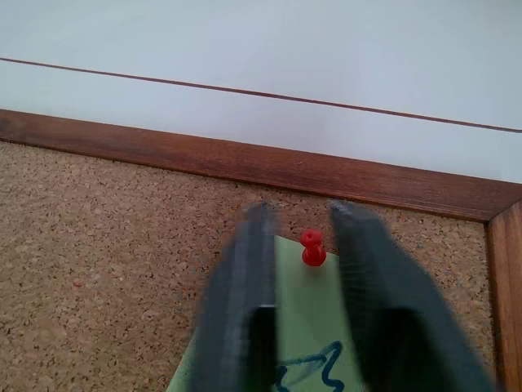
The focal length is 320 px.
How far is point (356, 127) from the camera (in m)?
0.159
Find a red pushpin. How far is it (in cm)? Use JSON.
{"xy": [314, 255], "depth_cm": 10.7}
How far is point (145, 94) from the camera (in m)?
0.187
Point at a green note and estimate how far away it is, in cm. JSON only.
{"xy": [314, 338], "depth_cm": 9.8}
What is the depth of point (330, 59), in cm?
19.0
